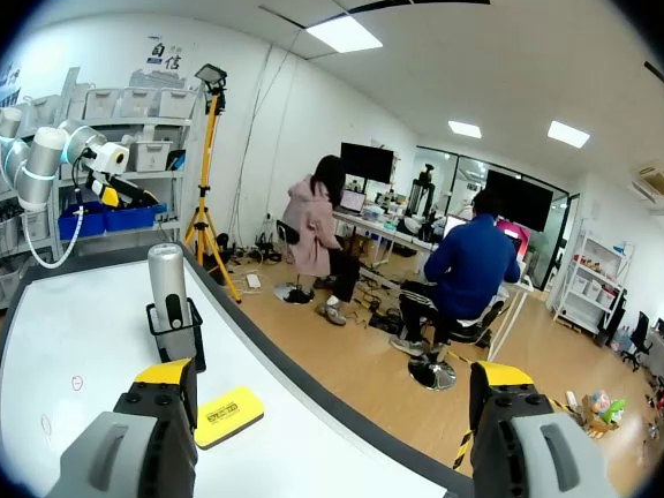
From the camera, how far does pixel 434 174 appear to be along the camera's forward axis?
5339mm

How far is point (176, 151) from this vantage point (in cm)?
146.8

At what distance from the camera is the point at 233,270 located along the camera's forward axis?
235.0 centimetres

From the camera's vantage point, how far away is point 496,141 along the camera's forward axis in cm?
371.0

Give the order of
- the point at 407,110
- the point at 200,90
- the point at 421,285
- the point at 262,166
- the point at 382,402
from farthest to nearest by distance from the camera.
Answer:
the point at 407,110 > the point at 262,166 > the point at 200,90 > the point at 421,285 > the point at 382,402

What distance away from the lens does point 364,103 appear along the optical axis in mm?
3690

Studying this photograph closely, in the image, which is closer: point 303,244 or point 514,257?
point 514,257

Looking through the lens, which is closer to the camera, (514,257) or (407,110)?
(514,257)

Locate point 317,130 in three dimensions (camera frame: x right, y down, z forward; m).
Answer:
(-0.205, -1.684, 3.172)

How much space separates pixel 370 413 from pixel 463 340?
0.674m

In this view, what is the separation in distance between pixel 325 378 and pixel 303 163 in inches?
108.03

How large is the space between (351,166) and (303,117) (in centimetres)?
111.6

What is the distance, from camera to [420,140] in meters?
5.391

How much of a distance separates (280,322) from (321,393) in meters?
1.491

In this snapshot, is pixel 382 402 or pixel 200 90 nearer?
pixel 382 402

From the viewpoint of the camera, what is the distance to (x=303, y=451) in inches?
8.85

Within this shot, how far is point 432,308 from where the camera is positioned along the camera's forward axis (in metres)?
1.351

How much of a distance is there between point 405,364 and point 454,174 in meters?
4.924

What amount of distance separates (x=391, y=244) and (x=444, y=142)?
3.376 metres

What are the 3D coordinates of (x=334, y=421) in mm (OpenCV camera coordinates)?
(4, 241, 279)

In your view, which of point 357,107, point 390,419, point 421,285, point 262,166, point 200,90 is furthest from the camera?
point 357,107

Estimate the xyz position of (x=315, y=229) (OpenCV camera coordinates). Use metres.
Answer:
(-0.118, -0.135, 1.717)

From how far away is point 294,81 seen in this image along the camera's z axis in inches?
102.53
